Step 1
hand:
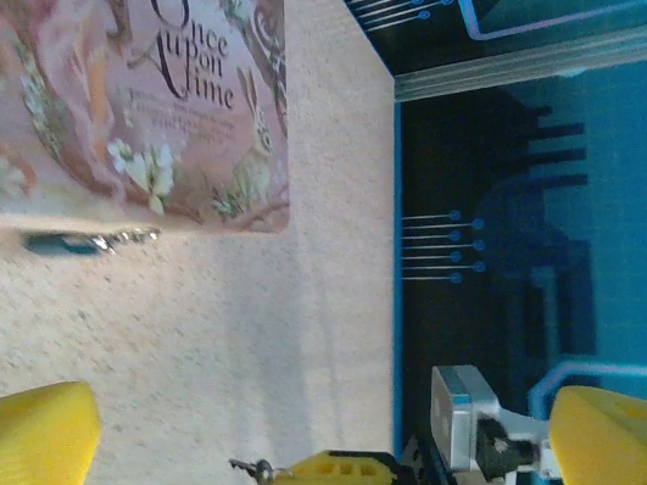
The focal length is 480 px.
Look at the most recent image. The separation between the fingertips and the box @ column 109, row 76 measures 16 cm.
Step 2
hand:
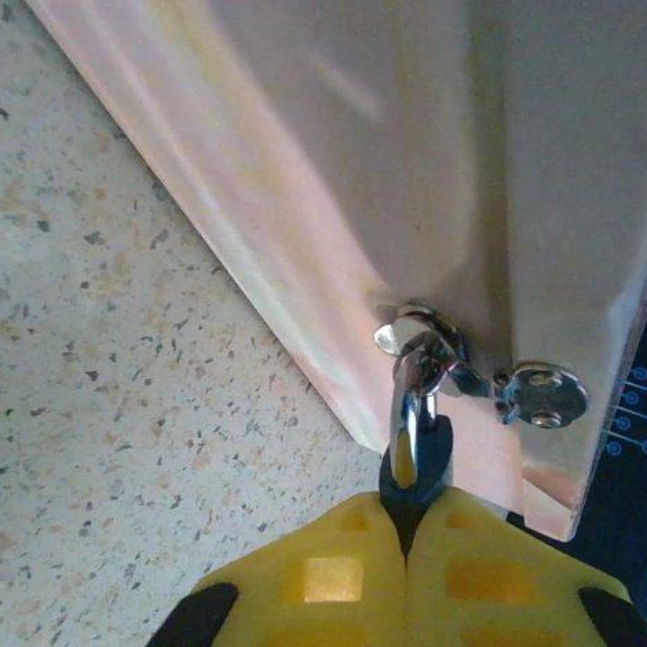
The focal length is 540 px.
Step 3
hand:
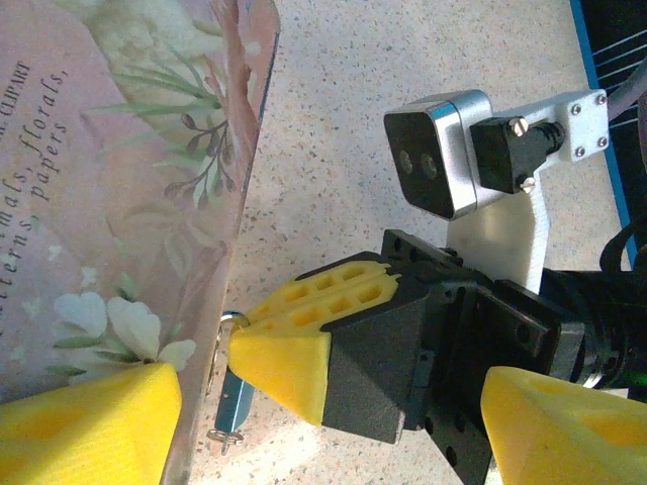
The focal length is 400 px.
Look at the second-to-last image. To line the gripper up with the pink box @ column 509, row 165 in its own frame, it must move 6 cm up.
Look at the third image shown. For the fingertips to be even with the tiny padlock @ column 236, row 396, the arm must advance 4 cm.
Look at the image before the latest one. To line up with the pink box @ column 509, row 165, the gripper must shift right.
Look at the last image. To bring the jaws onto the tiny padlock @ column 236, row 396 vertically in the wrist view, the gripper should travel 4 cm down.
